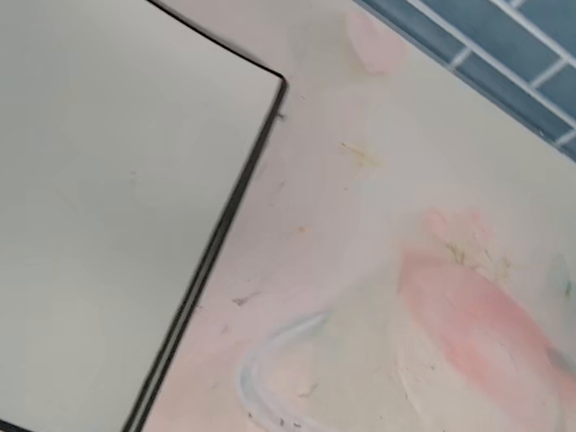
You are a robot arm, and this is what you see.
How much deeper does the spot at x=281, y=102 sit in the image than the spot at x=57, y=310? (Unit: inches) 3.8
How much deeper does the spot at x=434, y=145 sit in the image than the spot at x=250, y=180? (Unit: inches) 2.9
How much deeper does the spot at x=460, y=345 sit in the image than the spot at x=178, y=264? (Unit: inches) 2.2
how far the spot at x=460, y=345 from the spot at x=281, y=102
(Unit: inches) 7.4
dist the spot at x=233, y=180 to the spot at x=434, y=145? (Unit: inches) 6.5
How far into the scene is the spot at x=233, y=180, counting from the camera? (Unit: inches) 12.9
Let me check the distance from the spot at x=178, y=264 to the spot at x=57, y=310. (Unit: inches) 2.5
